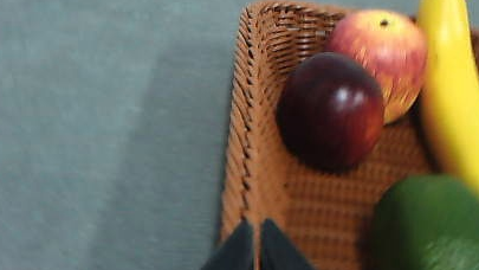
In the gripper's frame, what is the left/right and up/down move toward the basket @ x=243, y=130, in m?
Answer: left by 0.008 metres and down by 0.031 metres
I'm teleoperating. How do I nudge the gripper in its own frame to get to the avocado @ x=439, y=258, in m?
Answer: right by 0.073 metres, down by 0.063 metres and forward by 0.078 metres
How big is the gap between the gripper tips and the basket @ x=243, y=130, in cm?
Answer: roughly 13.9 centimetres
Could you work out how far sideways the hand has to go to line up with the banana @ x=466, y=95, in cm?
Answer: right by 13.1 centimetres
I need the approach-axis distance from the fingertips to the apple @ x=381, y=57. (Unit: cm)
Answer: roughly 22.2 centimetres
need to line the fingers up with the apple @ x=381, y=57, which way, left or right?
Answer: right
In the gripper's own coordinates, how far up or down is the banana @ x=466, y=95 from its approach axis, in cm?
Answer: down by 4.1 centimetres
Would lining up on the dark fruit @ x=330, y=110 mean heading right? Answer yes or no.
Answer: yes
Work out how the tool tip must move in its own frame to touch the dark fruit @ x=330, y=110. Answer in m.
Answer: right by 0.040 metres, down by 0.035 metres and forward by 0.174 metres
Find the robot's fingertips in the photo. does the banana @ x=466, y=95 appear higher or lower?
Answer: higher
